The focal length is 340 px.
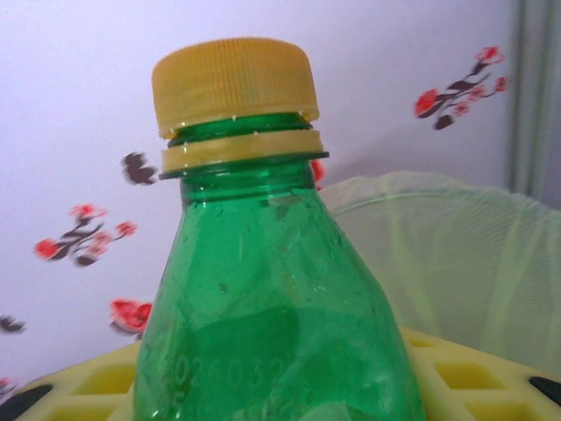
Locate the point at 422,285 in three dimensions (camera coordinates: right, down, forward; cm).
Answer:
(13.1, 7.0, 32.0)

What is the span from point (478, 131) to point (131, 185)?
42.1 cm

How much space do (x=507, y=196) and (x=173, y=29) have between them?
285 mm

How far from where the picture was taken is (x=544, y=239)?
0.661 feet

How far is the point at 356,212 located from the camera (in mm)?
263

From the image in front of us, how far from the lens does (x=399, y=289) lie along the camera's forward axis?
1.088 ft

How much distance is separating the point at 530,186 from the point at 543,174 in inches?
1.00

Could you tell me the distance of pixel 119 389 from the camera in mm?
72

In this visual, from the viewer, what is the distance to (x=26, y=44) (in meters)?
0.275

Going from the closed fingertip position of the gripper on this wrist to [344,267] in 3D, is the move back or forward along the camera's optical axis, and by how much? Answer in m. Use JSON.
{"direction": "back", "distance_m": 0.026}

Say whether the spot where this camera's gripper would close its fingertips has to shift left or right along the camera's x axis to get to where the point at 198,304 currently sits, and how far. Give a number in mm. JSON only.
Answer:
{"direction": "left", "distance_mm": 17}

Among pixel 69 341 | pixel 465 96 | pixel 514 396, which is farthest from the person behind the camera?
pixel 69 341

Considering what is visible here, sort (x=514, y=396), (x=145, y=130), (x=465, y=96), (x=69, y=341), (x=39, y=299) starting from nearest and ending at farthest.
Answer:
1. (x=514, y=396)
2. (x=145, y=130)
3. (x=465, y=96)
4. (x=39, y=299)
5. (x=69, y=341)

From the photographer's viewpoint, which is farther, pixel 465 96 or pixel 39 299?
pixel 39 299

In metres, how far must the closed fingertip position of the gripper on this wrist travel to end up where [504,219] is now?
0.191

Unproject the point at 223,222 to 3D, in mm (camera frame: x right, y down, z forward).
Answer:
(-11, 2, 65)

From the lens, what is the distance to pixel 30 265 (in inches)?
16.50

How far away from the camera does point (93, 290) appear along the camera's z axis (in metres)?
0.469

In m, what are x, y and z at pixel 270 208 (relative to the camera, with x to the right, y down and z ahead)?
(-0.002, -0.001, 0.066)

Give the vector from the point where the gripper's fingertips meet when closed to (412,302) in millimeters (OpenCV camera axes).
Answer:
(129, 56, 251)

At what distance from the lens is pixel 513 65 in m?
0.368

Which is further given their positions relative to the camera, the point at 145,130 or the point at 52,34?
the point at 145,130

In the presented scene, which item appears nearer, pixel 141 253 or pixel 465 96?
pixel 465 96

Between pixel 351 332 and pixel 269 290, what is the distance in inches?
0.64

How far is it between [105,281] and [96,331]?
123 mm

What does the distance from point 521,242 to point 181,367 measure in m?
0.234

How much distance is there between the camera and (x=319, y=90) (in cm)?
35.0
